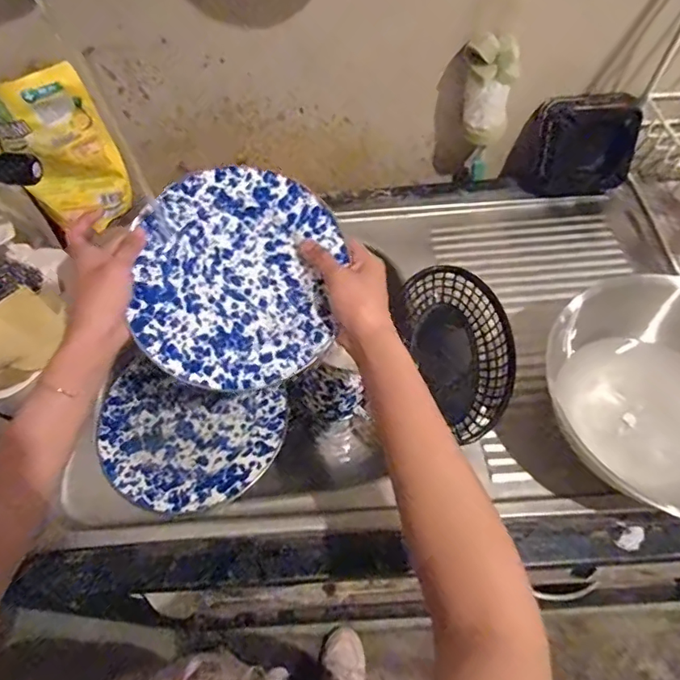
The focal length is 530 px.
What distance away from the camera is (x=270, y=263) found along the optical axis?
1.631 feet

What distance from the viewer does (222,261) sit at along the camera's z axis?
493mm

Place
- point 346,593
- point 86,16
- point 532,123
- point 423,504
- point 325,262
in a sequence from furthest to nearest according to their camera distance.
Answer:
point 346,593, point 532,123, point 86,16, point 325,262, point 423,504

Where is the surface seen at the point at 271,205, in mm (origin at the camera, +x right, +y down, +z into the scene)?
(-66, -130, 498)

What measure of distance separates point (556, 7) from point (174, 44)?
43.2 centimetres

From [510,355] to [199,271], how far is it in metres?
0.34

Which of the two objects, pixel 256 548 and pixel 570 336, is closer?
pixel 256 548

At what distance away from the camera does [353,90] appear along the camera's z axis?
0.64m

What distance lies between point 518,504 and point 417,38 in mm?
515

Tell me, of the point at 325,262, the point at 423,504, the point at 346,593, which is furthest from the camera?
the point at 346,593

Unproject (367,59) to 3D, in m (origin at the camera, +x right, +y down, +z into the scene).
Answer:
(0.032, -0.333, 0.608)

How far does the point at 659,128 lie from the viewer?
0.72 m

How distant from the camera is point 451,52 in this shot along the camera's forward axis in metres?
0.61

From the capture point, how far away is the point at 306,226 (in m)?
0.50

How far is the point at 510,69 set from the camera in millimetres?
604

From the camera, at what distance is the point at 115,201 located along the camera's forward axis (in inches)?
26.97

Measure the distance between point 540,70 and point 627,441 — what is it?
0.45 m

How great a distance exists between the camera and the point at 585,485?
22.18 inches

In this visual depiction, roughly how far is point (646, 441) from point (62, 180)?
75.5 centimetres

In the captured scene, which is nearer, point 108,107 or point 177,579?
point 177,579

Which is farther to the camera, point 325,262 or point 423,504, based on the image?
point 325,262

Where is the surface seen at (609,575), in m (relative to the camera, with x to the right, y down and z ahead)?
(0.509, 0.445, 1.086)

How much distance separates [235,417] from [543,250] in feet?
1.48
